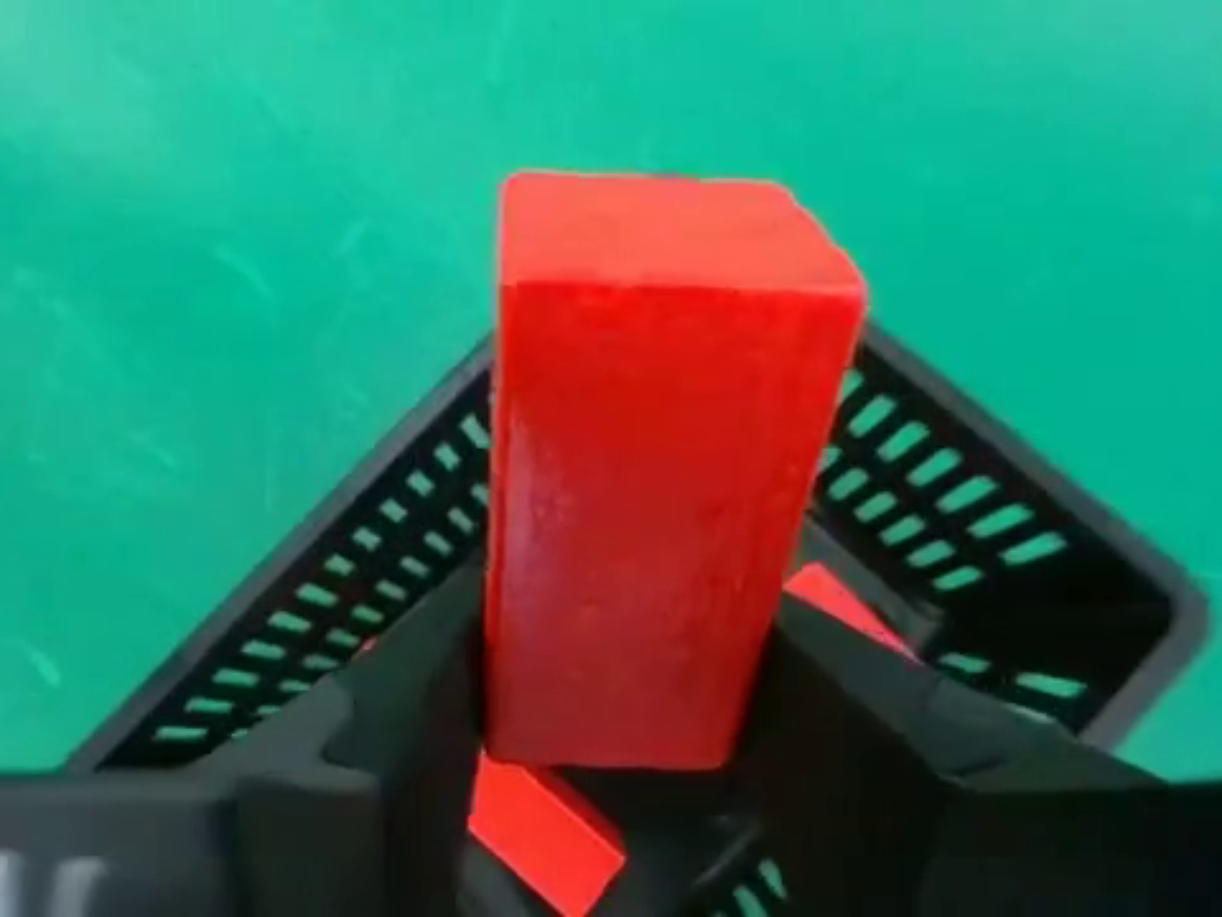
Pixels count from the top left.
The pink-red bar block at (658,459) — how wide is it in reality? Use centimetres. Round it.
approx. 3 cm
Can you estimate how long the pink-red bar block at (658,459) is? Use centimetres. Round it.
approx. 6 cm
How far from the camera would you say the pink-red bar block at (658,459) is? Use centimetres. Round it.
approx. 7 cm
